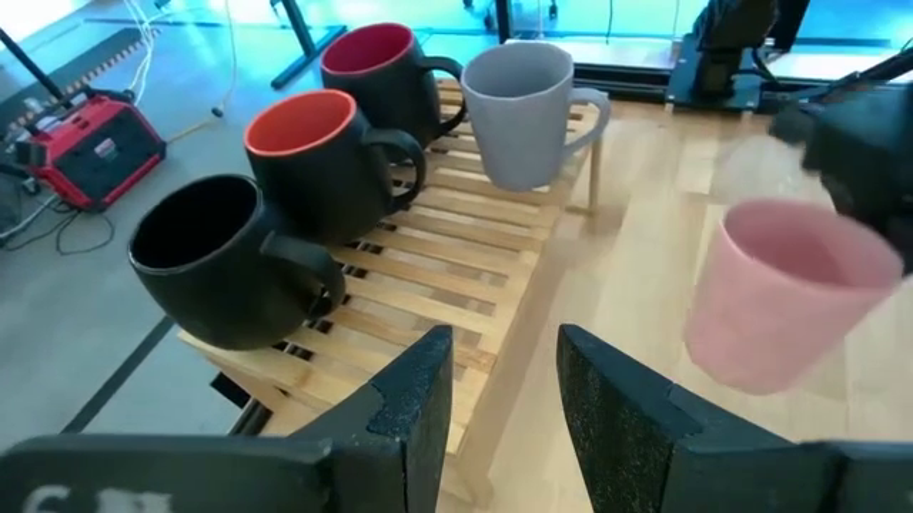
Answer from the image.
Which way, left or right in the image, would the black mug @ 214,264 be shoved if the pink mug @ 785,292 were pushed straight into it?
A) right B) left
B)
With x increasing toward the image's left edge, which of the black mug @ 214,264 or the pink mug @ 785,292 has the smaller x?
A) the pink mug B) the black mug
A)
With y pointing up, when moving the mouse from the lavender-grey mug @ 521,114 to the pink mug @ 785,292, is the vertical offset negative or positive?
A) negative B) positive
A)
